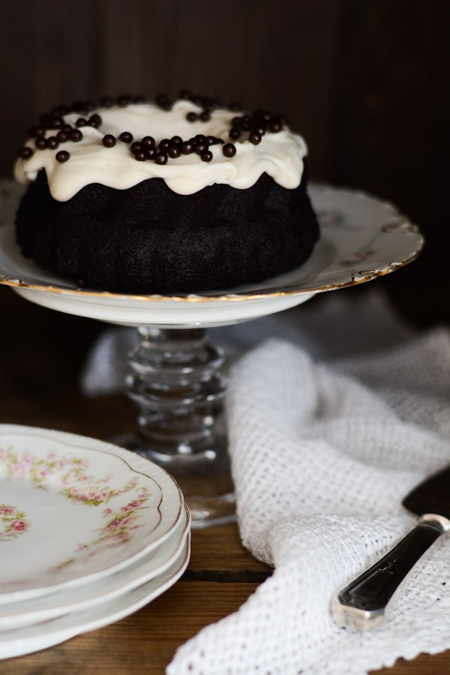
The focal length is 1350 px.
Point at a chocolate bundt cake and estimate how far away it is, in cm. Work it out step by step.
Pixel: (163, 196)
Endpoints: (26, 191), (310, 202)
Size in pixels = √((310 − 26)² + (202 − 191)²) = 284 px
Actual size ≈ 16.1 cm
Distance = focal length × actual size / size in pixels = 1350 × 16.1 / 284 = 76.5 cm
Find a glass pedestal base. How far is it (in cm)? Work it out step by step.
Pixel: (183, 417)
Endpoints: (160, 328), (210, 525)
Size in pixels = √((210 − 160)² + (525 − 328)²) = 203 px
Actual size ≈ 12.9 cm
Distance = focal length × actual size / size in pixels = 1350 × 12.9 / 203 = 85.8 cm
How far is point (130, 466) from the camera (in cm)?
73.0
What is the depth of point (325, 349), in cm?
107.8
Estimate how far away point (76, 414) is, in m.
0.94
